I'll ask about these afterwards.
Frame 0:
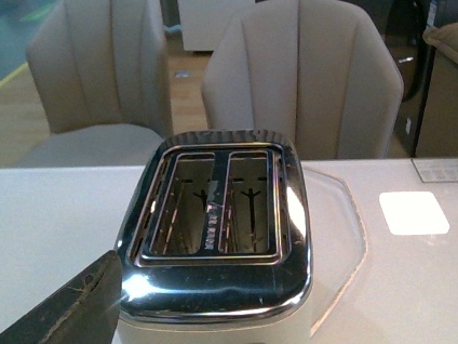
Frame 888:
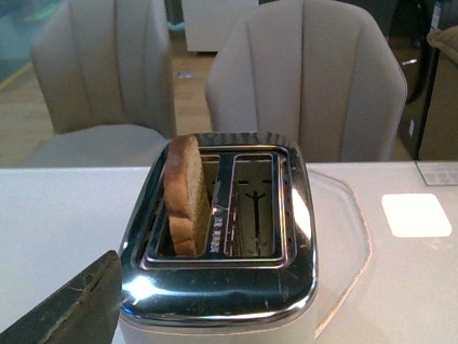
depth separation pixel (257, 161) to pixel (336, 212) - 21 cm
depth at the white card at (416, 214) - 64 cm
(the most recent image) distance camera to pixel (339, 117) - 116 cm
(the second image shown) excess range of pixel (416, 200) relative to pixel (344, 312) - 17 cm
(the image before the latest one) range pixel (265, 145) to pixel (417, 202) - 34 cm
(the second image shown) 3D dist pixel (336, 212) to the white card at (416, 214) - 12 cm
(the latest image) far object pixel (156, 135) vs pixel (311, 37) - pixel (156, 135)
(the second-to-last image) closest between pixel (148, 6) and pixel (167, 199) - pixel (167, 199)
